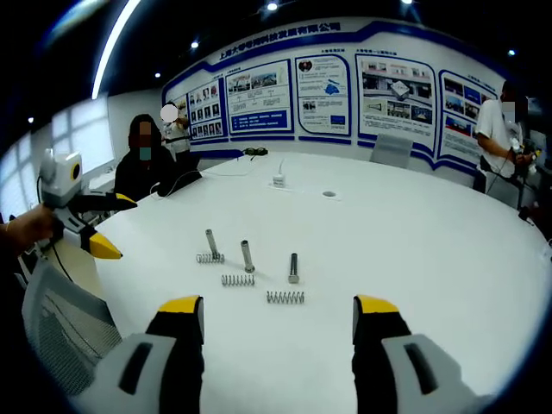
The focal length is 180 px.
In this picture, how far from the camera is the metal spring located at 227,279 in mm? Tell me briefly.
Estimated at 267 millimetres.
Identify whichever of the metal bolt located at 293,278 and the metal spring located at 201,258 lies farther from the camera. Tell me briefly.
Probably the metal spring.
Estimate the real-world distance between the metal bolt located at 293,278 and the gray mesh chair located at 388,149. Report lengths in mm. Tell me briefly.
Just about 1703 millimetres.
